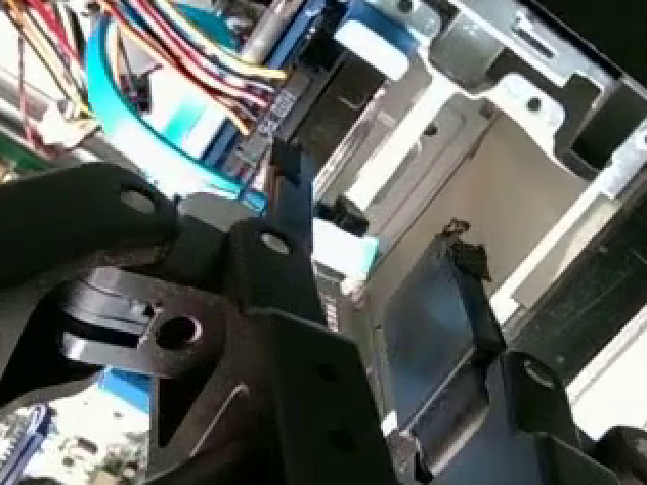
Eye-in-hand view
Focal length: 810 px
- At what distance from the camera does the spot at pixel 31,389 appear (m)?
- 0.107m
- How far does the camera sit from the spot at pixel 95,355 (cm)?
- 10.9cm
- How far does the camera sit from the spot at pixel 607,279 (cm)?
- 18.2cm
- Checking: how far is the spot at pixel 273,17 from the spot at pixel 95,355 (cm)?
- 10.9cm
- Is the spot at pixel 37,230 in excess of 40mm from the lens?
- Yes
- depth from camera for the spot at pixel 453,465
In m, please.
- 0.120m
